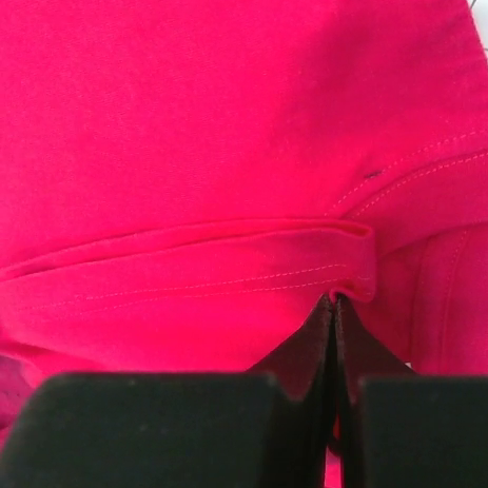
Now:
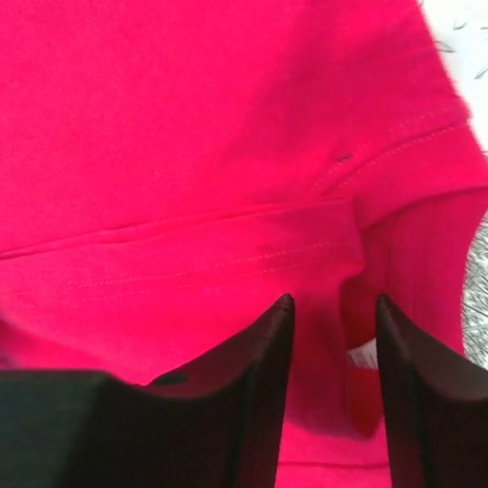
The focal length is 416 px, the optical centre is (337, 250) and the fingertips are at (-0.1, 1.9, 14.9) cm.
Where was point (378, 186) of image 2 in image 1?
[408, 207]
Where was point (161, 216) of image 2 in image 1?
[172, 226]
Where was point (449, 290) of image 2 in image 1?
[480, 322]
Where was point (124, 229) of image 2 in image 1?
[134, 236]
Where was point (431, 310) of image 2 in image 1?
[459, 341]
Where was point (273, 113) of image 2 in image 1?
[296, 122]
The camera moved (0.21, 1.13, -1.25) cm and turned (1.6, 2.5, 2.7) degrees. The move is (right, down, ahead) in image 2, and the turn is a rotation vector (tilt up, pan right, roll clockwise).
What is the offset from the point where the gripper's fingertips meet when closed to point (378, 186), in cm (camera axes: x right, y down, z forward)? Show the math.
In image 1: (408, 207)
Lens distortion: small
With the camera's turn undone = (408, 207) rotated by (-1.6, -2.5, -2.7) degrees = (387, 216)
Shift in y = 216 - 186 = 30 px
Pixels from centre = 216 - 250 = -34 px
Depth = (focal length × move down - pixels from centre × move ahead) / shift = (416 × 1.13 - (-34) × (-1.25)) / 30 = (470.08 - 42.5) / 30 = 427.58 / 30 = 14.3 cm
Right of the camera = (x - centre x) × depth / focal length = (378 - 337) × 14.3 / 416 = 1.4 cm
Down from the camera = (y - centre y) × depth / focal length = (186 - 250) × 14.3 / 416 = -2.2 cm
From the fingertips = (right, down, depth) - fingertips = (1.4, -2.2, 14.3) - (-0.1, 1.9, 14.9) = (1.5, -4.1, -0.6) cm
Would the fingertips close on that exact spot? no
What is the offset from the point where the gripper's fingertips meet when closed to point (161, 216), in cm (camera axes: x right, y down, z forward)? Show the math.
In image 1: (172, 226)
Lens distortion: small
With the camera's turn undone = (172, 226) rotated by (-1.6, -2.5, -2.7) degrees = (150, 246)
Shift in y = 246 - 216 = 30 px
Pixels from centre = 246 - 250 = -4 px
Depth = (focal length × move down - pixels from centre × move ahead) / shift = (416 × 1.13 - (-4) × (-1.25)) / 30 = (470.08 - 5) / 30 = 465.08 / 30 = 15.5 cm
Right of the camera = (x - centre x) × depth / focal length = (161 - 337) × 15.5 / 416 = -6.6 cm
Down from the camera = (y - centre y) × depth / focal length = (216 - 250) × 15.5 / 416 = -1.3 cm
From the fingertips = (right, down, depth) - fingertips = (-6.6, -1.3, 15.5) - (-0.1, 1.9, 14.9) = (-6.5, -3.2, 0.6) cm
Would the fingertips close on that exact spot? no
